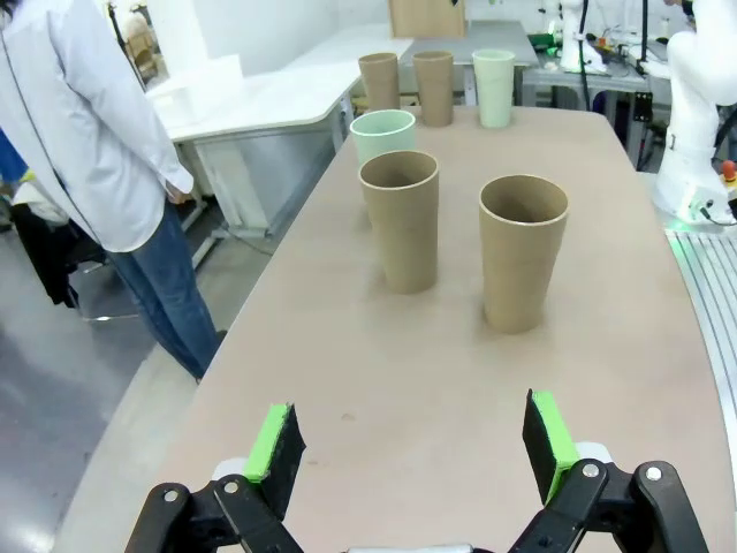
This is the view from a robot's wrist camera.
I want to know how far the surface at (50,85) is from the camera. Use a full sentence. Measured from the camera, the surface at (50,85) is 63.4 centimeters away.
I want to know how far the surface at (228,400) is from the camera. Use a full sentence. Measured from the camera, the surface at (228,400) is 44.9 centimeters away.
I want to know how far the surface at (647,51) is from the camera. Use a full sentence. Measured from the camera, the surface at (647,51) is 162.2 centimeters away.
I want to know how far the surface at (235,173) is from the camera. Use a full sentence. Measured from the camera, the surface at (235,173) is 212.2 centimeters away.
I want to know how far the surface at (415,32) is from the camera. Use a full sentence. Measured from the camera, the surface at (415,32) is 195.8 centimeters away.
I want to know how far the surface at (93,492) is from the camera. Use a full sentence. Measured from the camera, the surface at (93,492) is 125.6 centimeters away.
